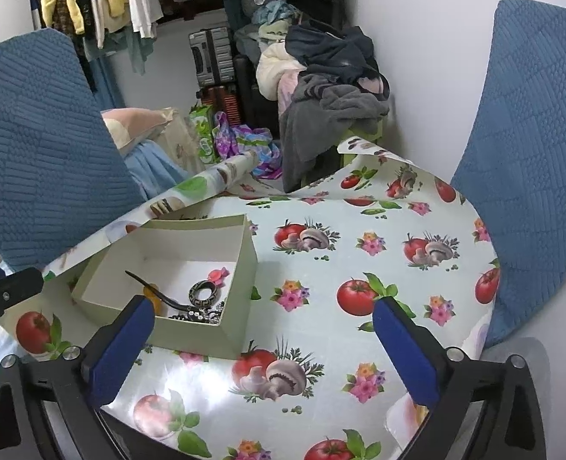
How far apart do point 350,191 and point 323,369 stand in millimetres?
549

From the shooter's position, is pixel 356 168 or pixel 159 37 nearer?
pixel 356 168

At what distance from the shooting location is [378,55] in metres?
0.961

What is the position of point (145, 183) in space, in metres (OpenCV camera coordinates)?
(-0.333, -0.113, 0.569)

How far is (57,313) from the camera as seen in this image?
0.283 m

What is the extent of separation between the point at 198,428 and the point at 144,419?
82 millimetres

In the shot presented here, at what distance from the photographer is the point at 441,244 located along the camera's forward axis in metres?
0.441

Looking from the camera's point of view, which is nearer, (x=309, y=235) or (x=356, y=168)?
(x=309, y=235)

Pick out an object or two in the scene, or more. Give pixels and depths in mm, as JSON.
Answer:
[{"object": "round worktop", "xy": [349, 270], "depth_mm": 425}]

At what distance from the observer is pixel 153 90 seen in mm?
1970

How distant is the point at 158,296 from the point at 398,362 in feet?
1.273

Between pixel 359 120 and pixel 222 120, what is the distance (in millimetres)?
996

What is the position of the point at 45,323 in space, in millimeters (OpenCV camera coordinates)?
(-355, 149, 257)

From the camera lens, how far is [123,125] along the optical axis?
51.3 centimetres

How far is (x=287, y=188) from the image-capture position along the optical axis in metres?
1.166

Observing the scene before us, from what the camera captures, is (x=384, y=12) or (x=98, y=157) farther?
(x=384, y=12)

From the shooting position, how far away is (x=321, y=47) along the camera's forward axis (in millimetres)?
919

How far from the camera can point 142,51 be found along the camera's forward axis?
51.89 inches
